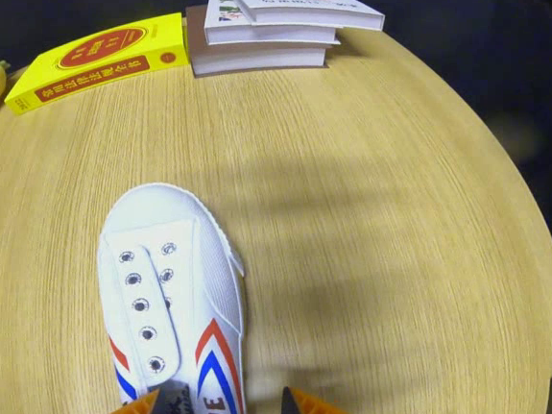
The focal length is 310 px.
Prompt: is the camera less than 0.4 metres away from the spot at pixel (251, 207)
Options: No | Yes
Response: Yes

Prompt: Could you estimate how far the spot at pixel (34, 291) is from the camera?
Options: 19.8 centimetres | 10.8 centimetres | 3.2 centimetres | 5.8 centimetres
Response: 19.8 centimetres

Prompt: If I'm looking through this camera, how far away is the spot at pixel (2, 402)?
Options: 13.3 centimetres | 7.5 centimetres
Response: 13.3 centimetres

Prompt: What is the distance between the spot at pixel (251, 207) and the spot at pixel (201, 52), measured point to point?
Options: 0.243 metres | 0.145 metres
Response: 0.243 metres

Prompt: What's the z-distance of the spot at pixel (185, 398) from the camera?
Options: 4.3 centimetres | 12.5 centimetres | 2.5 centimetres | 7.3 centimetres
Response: 12.5 centimetres

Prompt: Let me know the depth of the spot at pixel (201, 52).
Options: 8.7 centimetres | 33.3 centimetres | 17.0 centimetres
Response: 33.3 centimetres

